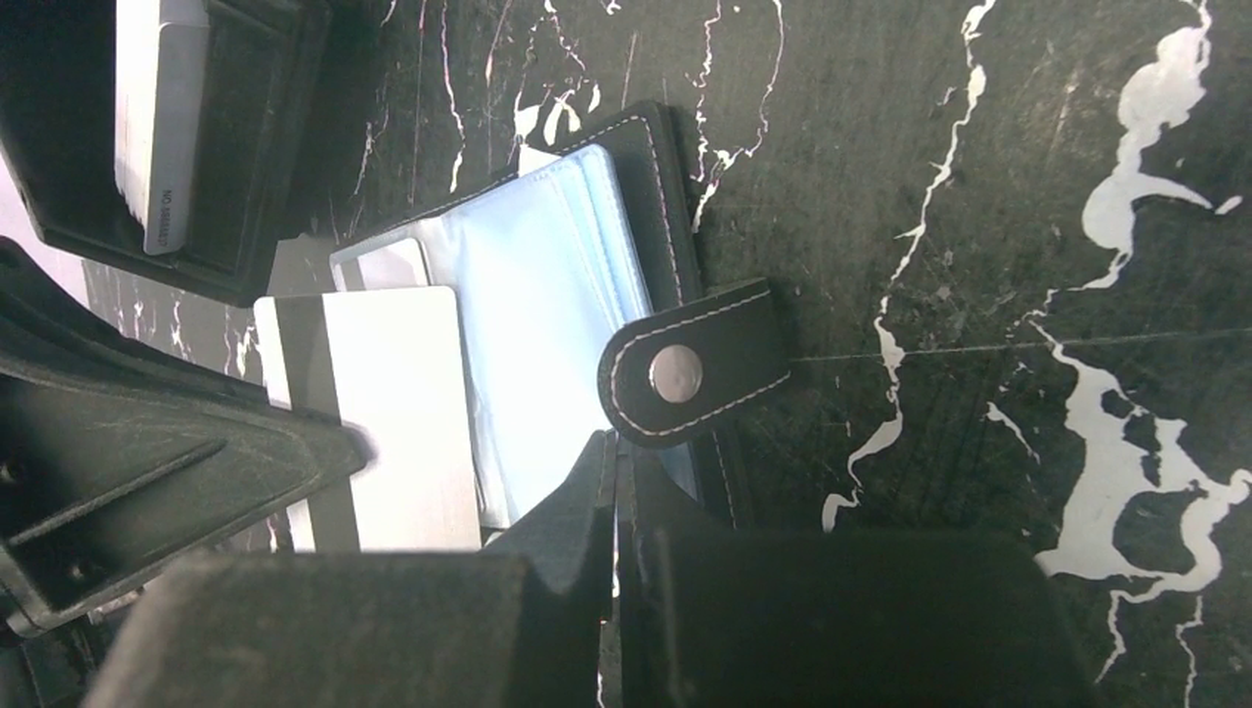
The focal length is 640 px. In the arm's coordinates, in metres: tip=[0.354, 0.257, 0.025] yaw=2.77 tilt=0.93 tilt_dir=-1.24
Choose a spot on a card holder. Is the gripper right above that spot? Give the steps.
Card holder: at (665, 164)
Where the gripper would land: (649, 430)
Offset right in the picture ≈ 0.009 m
Offset up in the picture ≈ 0.062 m
Picture right, in the arm's axes = (cos(yaw), sin(yaw)) = (cos(2.77), sin(2.77)) = (-0.932, 0.363)
Picture up, in the arm's axes = (-sin(yaw), cos(yaw)) = (-0.363, -0.932)
Move = offset right × picture right + offset up × picture up = 0.009 × (-0.932, 0.363) + 0.062 × (-0.363, -0.932) = (-0.031, -0.055) m
New position = tip + move = (0.354, 0.257) + (-0.031, -0.055) = (0.323, 0.202) m
Distance to move = √((-0.031)² + (-0.055)²) = 0.063 m
Lined up (within 0.02 m)? 0.063 ≥ 0.02, so no
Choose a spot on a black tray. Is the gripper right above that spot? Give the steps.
Black tray: at (267, 148)
Where the gripper would land: (649, 430)
Offset right in the picture ≈ -0.142 m
Offset up in the picture ≈ 0.076 m
Picture right, in the arm's axes = (cos(yaw), sin(yaw)) = (cos(2.77), sin(2.77)) = (-0.932, 0.363)
Picture up, in the arm's axes = (-sin(yaw), cos(yaw)) = (-0.363, -0.932)
Move = offset right × picture right + offset up × picture up = -0.142 × (-0.932, 0.363) + 0.076 × (-0.363, -0.932) = (0.105, -0.122) m
New position = tip + move = (0.354, 0.257) + (0.105, -0.122) = (0.459, 0.135) m
Distance to move = √(0.105² + (-0.122)²) = 0.161 m
Lined up (within 0.02 m)? 0.161 ≥ 0.02, so no
